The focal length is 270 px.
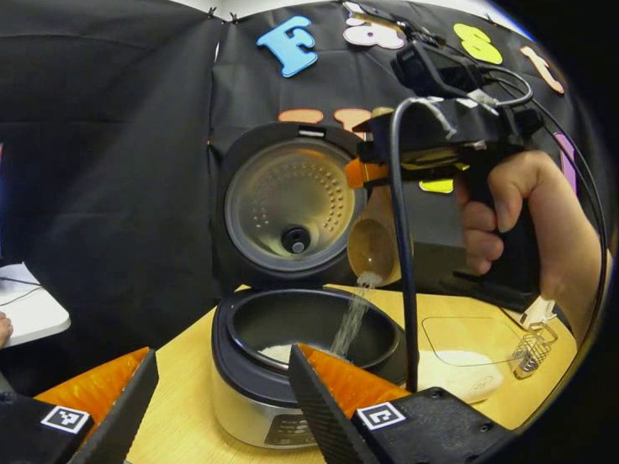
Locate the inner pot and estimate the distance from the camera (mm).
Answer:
(317,324), 364 mm

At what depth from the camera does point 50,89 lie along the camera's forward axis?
38.6 centimetres

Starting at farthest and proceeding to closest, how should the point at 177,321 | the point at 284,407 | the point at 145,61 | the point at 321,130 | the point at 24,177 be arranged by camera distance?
the point at 177,321, the point at 145,61, the point at 24,177, the point at 321,130, the point at 284,407

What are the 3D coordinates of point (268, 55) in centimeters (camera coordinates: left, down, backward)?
(9.4, -80.4, -85.7)

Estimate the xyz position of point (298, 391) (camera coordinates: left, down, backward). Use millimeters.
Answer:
(-1, 92, -117)

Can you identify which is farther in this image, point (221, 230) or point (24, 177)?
point (24, 177)

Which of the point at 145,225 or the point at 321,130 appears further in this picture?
the point at 145,225

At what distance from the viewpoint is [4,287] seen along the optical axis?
0.999 feet

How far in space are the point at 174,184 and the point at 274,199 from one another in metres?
0.648

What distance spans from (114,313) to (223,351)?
775mm

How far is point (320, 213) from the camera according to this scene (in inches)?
14.30

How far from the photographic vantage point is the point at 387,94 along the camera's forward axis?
73.2 cm

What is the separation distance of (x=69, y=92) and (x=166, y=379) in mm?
903

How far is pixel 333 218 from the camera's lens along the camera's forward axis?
370 mm

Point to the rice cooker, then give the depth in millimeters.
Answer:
[271, 406], 162 millimeters

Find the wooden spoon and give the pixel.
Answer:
[372,241]

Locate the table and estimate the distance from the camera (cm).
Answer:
(185, 439), 19.3 cm

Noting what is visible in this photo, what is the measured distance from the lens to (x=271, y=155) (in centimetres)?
30.3

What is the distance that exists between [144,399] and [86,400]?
3.5 centimetres

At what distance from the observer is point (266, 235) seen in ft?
1.155

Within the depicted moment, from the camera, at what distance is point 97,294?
643 mm

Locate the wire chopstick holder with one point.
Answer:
(531, 351)
